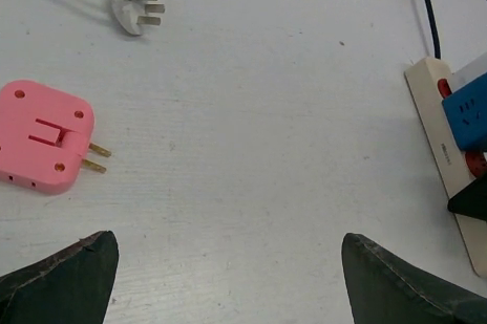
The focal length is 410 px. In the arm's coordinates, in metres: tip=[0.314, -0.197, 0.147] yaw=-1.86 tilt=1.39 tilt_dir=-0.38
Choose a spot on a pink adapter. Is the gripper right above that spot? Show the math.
Pink adapter: pixel (33, 144)
Where the gripper would land: (135, 310)
Error right in the picture: about -0.078 m
Error up in the picture: about 0.085 m
Picture right, in the arm's axes = (cos(yaw), sin(yaw)) = (cos(-1.86), sin(-1.86)) = (-0.285, -0.958)
Picture up, in the arm's axes = (-sin(yaw), cos(yaw)) = (0.958, -0.285)
Move = error right * picture right + error up * picture up = -0.078 * (-0.285, -0.958) + 0.085 * (0.958, -0.285) = (0.104, 0.050) m
Target = tip + move = (0.314, -0.197) + (0.104, 0.050) = (0.418, -0.147) m
Distance to move = sqrt(0.104^2 + 0.050^2) = 0.115 m
Lined up (within 0.02 m)? 0.115 >= 0.02, so no
